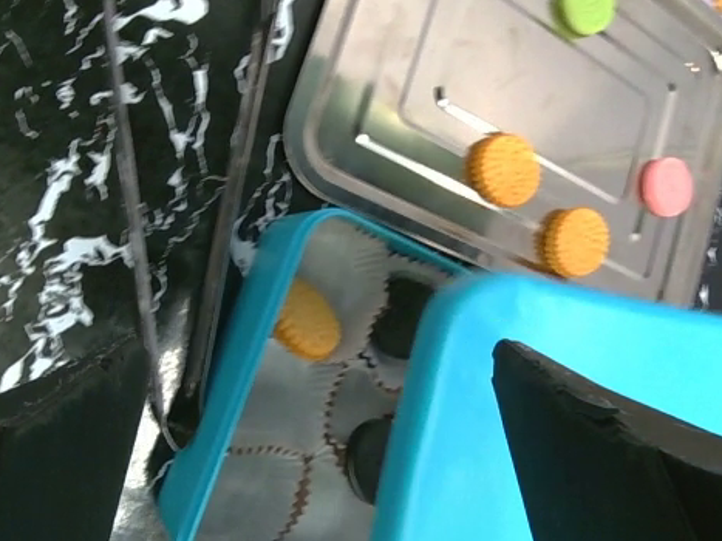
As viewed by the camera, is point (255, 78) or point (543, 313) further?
point (255, 78)

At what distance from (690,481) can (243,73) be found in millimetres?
294

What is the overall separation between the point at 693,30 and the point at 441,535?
467 millimetres

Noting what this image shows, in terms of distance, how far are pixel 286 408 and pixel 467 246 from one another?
15.3 centimetres

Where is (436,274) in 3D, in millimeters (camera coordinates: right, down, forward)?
(43, 2, 345)

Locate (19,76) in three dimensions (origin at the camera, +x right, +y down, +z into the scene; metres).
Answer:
(-0.157, -0.089, 0.268)

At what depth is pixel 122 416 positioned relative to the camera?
127mm

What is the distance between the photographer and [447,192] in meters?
0.378

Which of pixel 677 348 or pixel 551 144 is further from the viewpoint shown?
pixel 551 144

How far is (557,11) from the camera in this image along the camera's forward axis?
1.365 feet

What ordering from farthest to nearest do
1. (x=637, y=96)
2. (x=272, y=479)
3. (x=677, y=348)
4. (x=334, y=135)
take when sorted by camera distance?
(x=637, y=96) → (x=334, y=135) → (x=272, y=479) → (x=677, y=348)

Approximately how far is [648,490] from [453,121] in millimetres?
322

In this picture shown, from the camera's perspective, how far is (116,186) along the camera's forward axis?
28.9cm

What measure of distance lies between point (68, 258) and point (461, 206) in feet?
0.754

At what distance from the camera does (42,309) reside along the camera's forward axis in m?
0.275

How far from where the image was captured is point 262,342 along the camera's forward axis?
273mm

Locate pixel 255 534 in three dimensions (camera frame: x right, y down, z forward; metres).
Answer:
(-0.052, 0.131, 0.294)

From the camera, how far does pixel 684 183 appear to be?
469mm

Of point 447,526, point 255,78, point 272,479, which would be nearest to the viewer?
point 447,526

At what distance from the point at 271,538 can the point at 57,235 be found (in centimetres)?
18.2

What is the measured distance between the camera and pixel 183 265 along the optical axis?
1.001 ft

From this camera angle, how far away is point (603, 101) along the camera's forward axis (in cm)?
43.9
